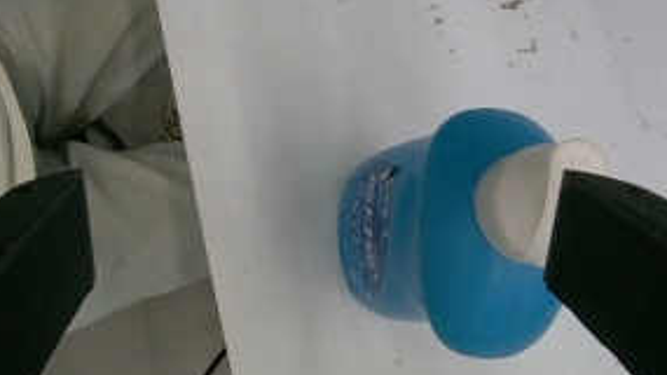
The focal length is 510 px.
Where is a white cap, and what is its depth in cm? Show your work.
Location: (518, 193)
Edge pixels: (496, 247), (565, 141)
Span in pixels = √((565 − 496)² + (247 − 141)²) = 126 px
True span ≈ 3.4 cm
Distance from the camera = focal length × true span ÷ span in pixels = 510 × 3.4 ÷ 126 = 13.8 cm
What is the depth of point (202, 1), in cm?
34.4
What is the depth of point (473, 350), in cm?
16.8
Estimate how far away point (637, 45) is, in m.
0.35
